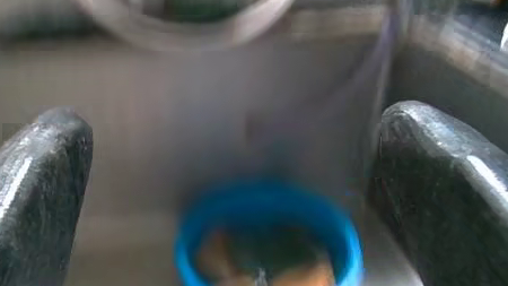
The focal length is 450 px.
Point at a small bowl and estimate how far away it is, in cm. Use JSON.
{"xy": [244, 204], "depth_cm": 45.0}
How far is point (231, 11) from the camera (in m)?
0.383
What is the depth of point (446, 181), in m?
0.074
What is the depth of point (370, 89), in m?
0.436
